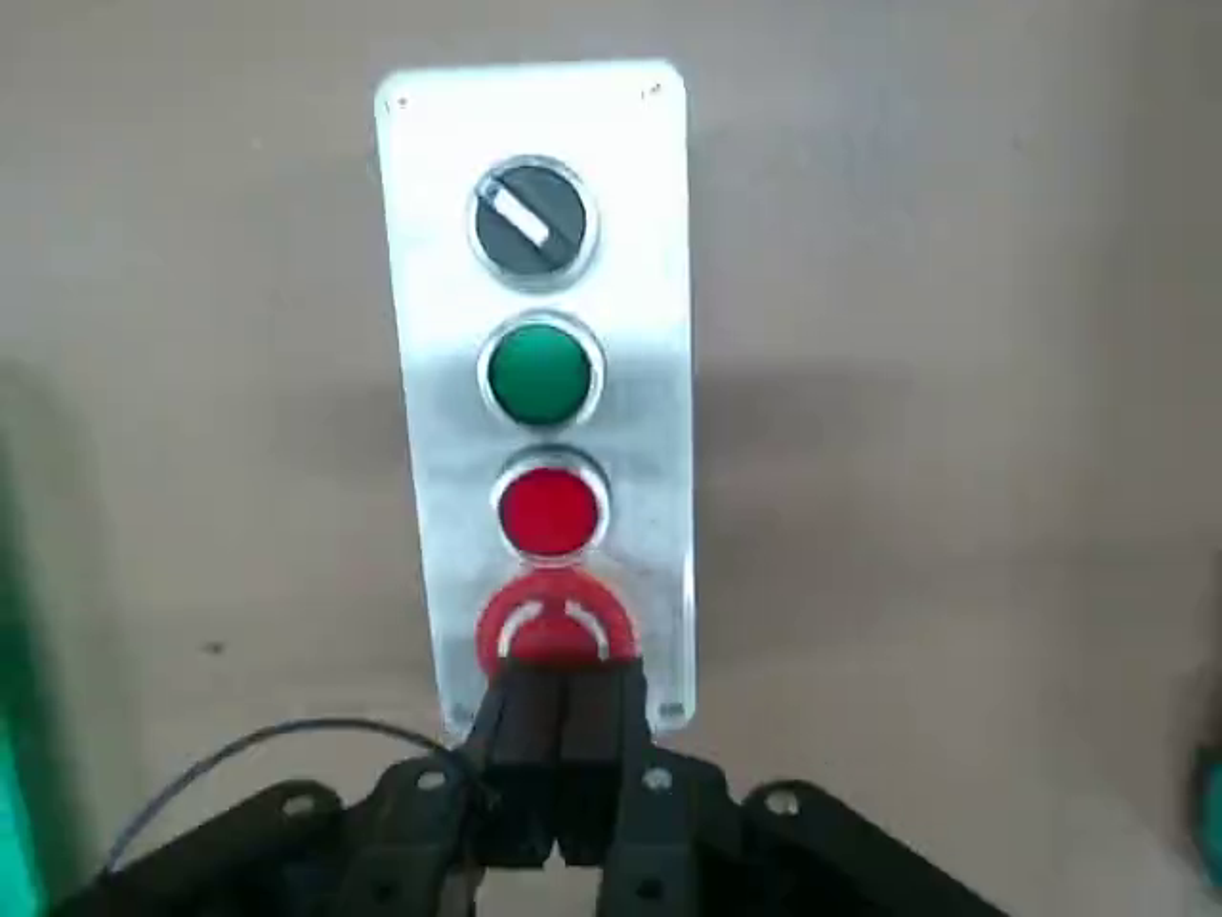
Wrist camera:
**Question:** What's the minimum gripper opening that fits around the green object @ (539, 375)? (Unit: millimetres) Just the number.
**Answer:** 24

